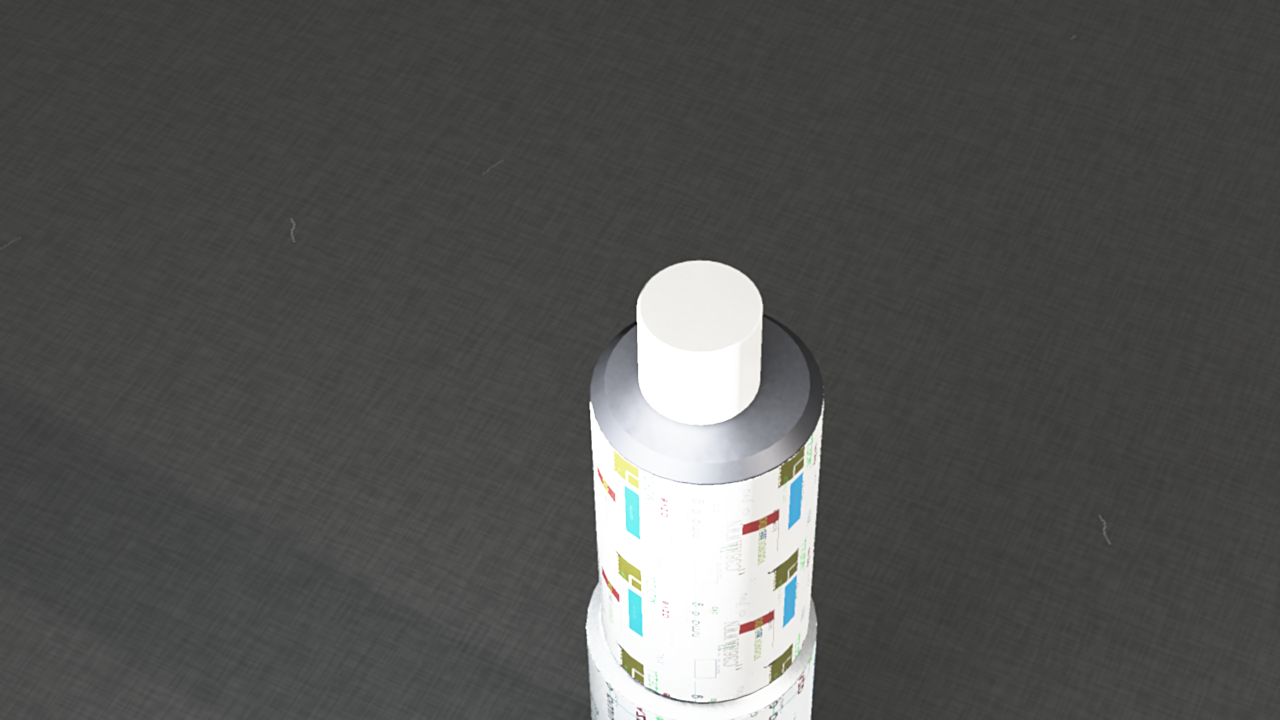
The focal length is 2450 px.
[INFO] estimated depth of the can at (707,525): 0.686m.
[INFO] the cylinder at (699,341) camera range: 0.658m.
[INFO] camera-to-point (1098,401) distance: 1.067m.
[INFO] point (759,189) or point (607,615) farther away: Point (759,189).
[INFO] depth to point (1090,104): 1.184m.
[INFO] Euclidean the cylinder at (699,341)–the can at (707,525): 0.059m.
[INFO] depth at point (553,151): 1.169m.
